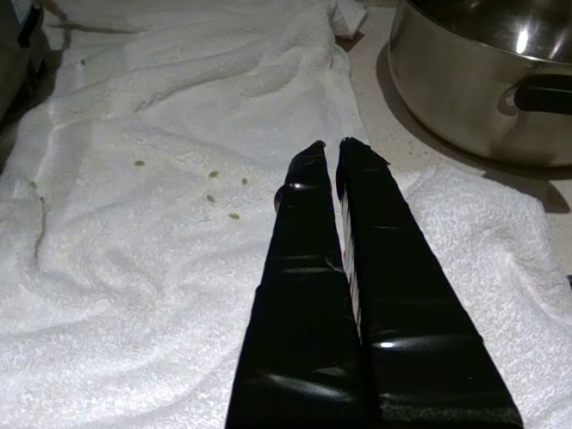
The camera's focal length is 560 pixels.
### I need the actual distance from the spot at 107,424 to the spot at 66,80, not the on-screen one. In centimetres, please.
33.6 centimeters

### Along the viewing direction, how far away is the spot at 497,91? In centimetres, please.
39.2 centimeters

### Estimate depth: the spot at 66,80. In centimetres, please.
51.6 centimeters

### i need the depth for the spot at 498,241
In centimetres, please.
30.6 centimeters

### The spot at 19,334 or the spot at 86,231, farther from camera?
the spot at 86,231

